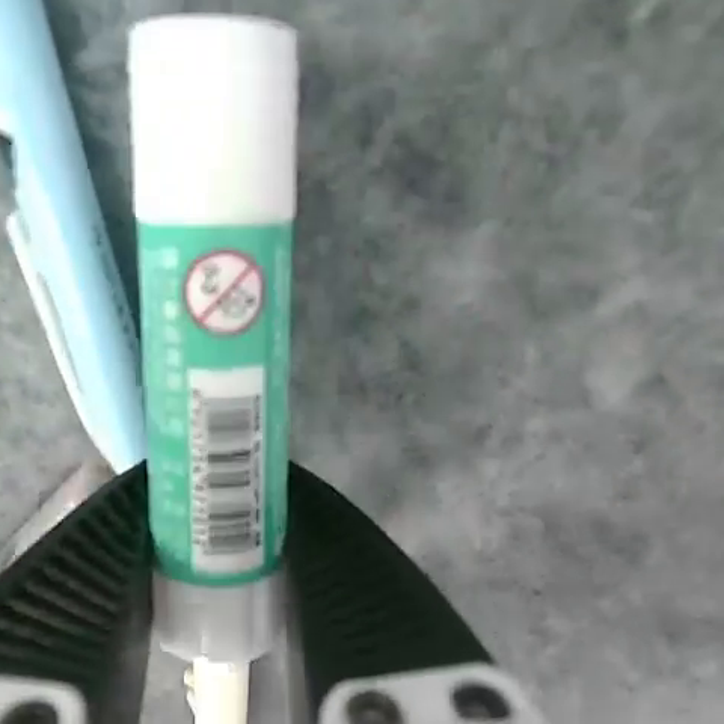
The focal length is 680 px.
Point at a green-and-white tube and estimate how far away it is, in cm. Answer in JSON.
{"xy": [211, 76], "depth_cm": 7.9}
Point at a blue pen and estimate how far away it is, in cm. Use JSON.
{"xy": [3, 38], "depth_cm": 9.3}
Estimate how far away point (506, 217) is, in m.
0.104
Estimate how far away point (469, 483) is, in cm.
13.2
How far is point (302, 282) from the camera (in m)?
0.111
